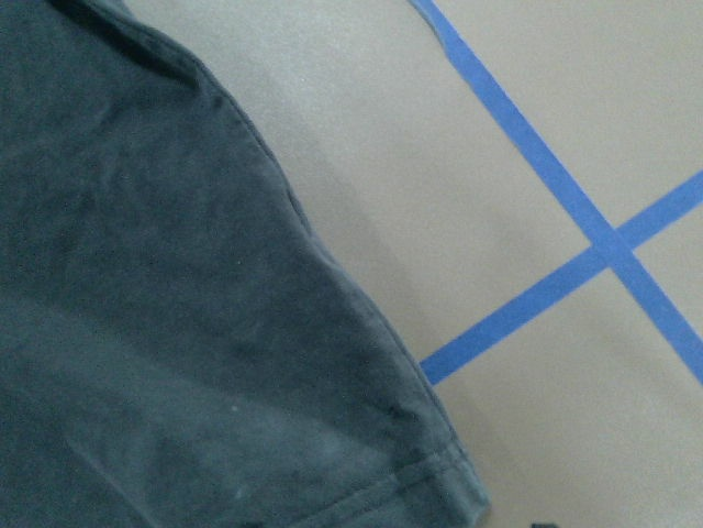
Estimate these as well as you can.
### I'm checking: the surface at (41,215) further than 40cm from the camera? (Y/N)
N

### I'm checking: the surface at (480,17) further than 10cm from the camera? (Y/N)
Y

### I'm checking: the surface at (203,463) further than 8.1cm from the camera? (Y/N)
Y

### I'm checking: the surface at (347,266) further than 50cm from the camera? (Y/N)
N

